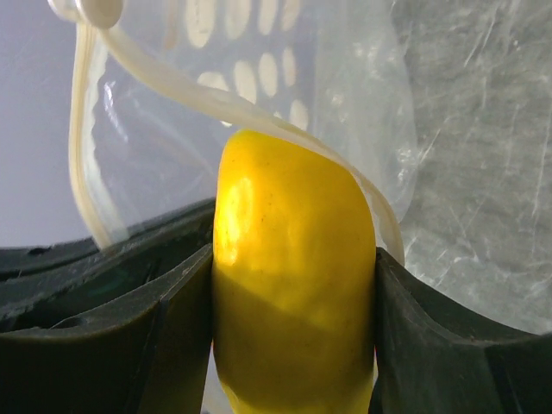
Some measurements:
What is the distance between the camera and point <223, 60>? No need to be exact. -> 18 inches
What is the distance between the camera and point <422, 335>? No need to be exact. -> 3 inches
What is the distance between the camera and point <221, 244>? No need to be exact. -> 5 inches
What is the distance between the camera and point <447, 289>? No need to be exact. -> 12 inches
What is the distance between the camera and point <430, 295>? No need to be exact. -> 3 inches
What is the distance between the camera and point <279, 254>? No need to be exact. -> 4 inches
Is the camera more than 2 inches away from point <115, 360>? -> yes
